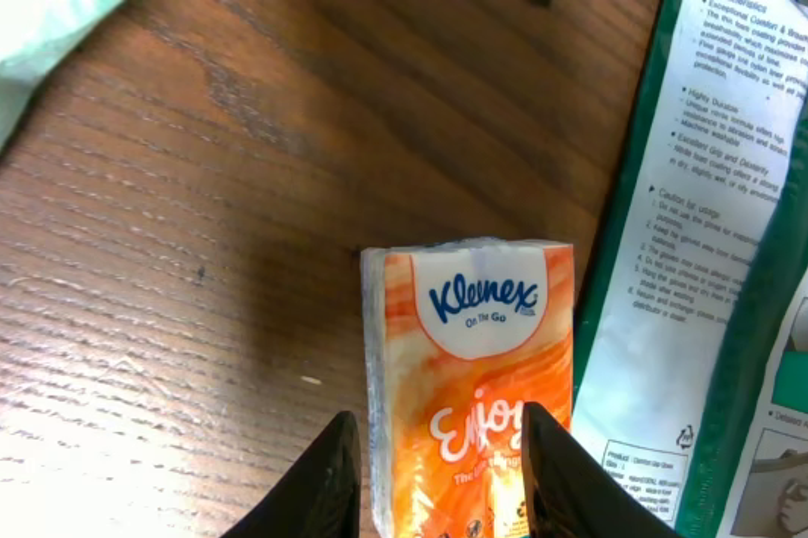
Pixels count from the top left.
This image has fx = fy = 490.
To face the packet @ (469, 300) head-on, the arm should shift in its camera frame up.
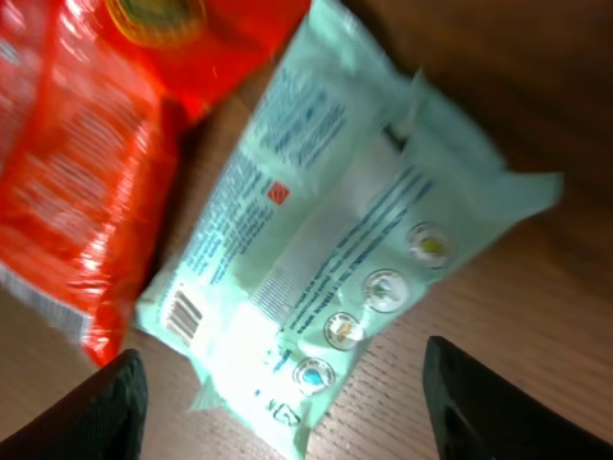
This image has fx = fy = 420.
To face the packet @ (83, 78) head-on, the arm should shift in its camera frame up.
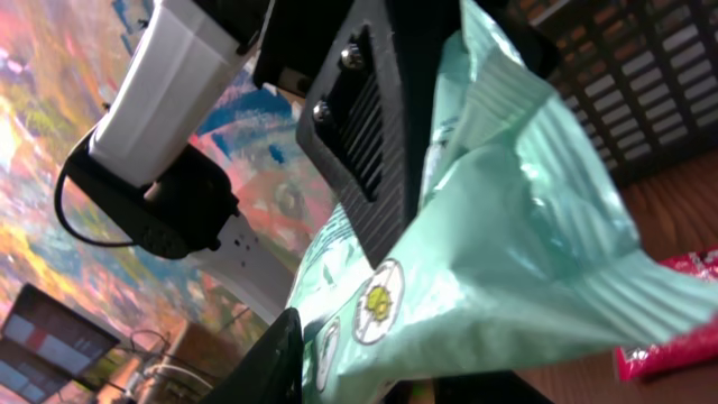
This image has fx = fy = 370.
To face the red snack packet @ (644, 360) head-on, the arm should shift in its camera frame down.
